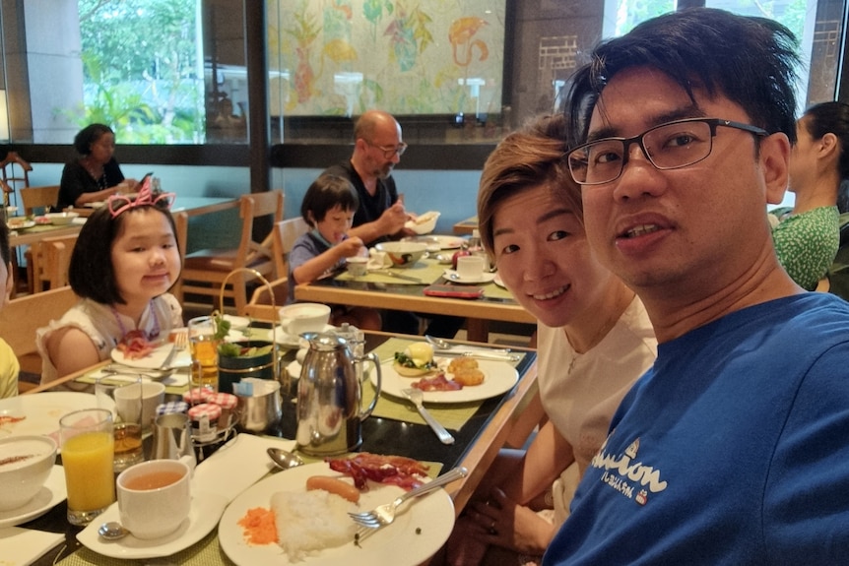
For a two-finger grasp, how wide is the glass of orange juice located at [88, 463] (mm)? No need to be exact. Roughly 62 millimeters.
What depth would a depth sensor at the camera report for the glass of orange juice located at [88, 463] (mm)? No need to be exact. Roughly 1036 millimeters.
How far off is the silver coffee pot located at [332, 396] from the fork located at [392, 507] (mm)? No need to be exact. Roughly 211 millimeters.
